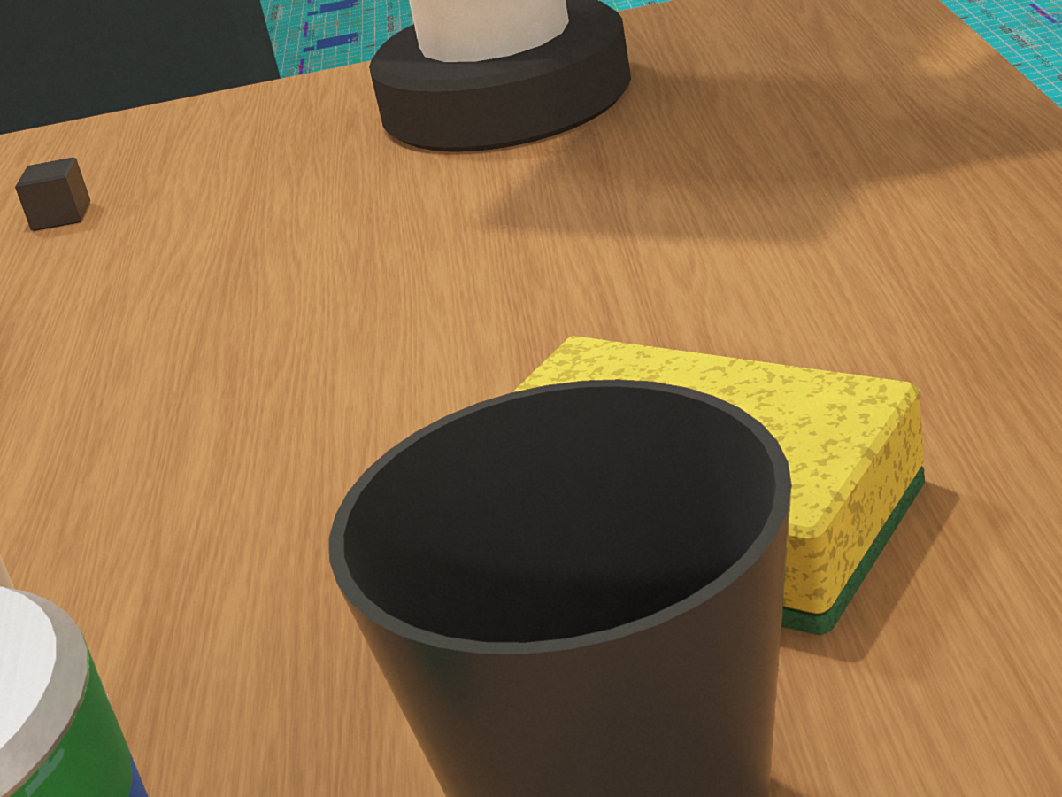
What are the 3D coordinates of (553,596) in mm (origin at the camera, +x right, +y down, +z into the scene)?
(5, 46, 368)

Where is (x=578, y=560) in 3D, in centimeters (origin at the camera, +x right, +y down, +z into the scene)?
(1.1, 3.7, 36.6)

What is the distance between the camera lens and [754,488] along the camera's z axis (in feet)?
1.069

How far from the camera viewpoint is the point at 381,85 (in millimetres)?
742

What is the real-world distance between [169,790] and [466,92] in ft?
1.306

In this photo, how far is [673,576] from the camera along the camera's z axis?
36.0 centimetres

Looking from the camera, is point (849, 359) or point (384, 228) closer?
point (849, 359)

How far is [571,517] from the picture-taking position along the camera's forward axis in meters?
0.362

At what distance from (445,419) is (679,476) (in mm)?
53

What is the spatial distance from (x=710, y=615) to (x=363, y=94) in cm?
59.3

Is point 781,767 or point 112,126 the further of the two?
point 112,126

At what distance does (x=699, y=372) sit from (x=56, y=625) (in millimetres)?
232

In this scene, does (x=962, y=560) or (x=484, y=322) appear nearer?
(x=962, y=560)

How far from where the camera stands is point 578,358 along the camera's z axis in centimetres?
47.9

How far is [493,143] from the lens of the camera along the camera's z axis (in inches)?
28.49

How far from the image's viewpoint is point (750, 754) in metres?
0.316

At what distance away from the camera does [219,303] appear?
63.8 cm
